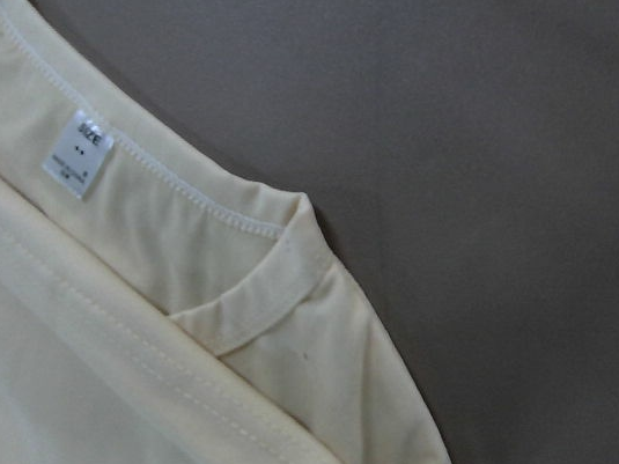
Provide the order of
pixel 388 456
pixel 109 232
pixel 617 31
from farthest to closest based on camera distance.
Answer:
pixel 109 232 → pixel 388 456 → pixel 617 31

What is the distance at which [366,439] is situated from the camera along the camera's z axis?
167 millimetres

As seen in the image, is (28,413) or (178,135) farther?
(28,413)

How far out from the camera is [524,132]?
0.152m

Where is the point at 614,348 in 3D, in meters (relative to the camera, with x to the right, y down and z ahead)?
(0.085, 0.033, 0.146)

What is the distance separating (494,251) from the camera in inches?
6.12

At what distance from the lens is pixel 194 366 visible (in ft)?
0.591

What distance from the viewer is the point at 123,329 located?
18.7cm

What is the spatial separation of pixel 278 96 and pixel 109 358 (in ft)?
0.353

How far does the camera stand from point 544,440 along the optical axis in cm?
15.3

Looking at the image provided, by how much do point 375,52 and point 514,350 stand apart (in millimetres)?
99

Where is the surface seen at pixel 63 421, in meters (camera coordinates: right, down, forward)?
(-0.091, 0.070, 0.200)

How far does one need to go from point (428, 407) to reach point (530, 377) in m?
0.032

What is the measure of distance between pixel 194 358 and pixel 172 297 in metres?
0.022

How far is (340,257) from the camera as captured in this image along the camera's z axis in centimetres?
17.0

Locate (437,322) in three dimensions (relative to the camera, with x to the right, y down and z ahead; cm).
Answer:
(3.9, 2.7, 16.1)

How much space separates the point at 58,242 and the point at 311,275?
95 millimetres

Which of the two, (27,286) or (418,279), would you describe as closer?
(418,279)

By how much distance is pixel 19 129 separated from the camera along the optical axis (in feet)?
0.657

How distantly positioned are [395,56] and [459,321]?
8.3 centimetres

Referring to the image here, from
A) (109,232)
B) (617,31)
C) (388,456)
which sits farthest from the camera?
(109,232)

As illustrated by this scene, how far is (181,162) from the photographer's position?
0.602 feet
